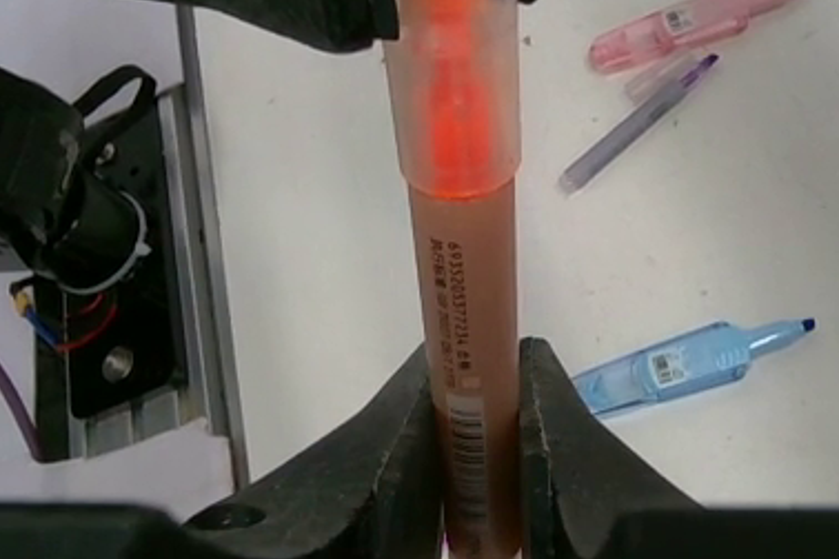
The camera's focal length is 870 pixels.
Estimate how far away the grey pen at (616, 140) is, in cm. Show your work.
Actual span ≈ 10.6 cm
Endpoints: (562, 189), (713, 55)
Span in pixels = √((713 − 562)² + (189 − 55)²) = 202 px
Distance from the camera = focal length × actual span ÷ span in pixels = 870 × 10.6 ÷ 202 = 45.7 cm
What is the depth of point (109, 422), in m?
0.48
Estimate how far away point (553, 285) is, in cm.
43.4
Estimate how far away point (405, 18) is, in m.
0.08
